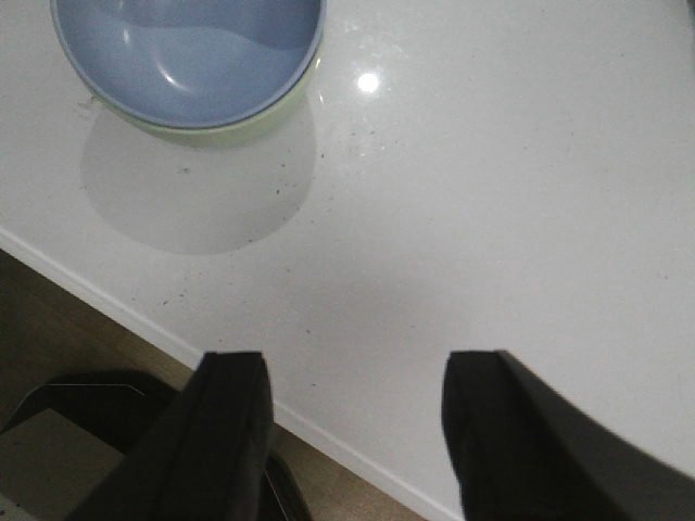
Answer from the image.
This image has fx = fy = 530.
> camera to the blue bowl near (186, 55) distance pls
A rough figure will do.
33 centimeters
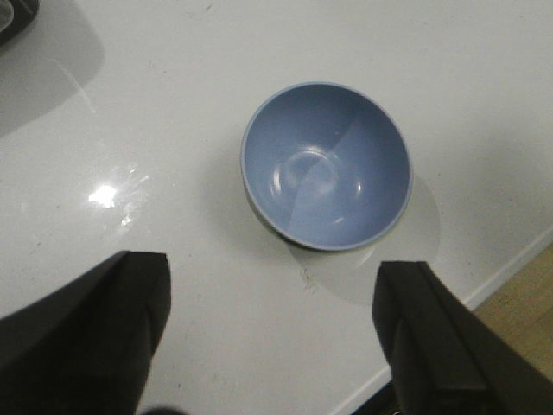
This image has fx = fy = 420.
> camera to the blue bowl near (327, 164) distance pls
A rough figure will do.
38 centimeters
